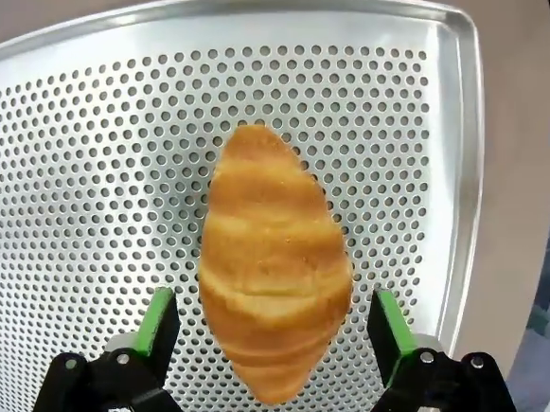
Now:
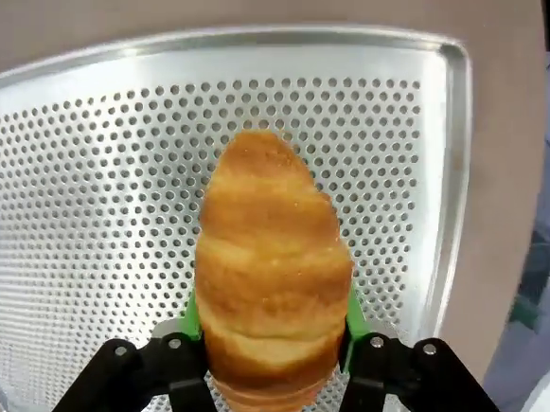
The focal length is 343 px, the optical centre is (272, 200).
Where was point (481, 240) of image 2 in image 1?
[496, 225]
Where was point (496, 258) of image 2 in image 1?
[512, 245]
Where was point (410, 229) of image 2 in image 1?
[423, 215]
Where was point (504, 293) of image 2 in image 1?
[521, 285]
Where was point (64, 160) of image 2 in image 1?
[57, 137]
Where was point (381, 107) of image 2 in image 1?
[387, 77]
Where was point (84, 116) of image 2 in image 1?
[81, 87]
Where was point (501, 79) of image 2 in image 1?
[510, 53]
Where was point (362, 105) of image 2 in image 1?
[365, 75]
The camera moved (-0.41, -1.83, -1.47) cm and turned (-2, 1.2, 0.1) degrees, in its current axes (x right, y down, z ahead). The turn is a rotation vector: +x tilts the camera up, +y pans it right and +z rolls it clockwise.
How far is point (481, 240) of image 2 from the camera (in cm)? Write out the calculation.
Match in image 1: (496, 225)
Lens distortion: too large to triangulate
Depth by eye ≈ 20.7 cm
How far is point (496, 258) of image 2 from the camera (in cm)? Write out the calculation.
Match in image 1: (512, 245)
Lens distortion: too large to triangulate
Depth by eye ≈ 21.3 cm
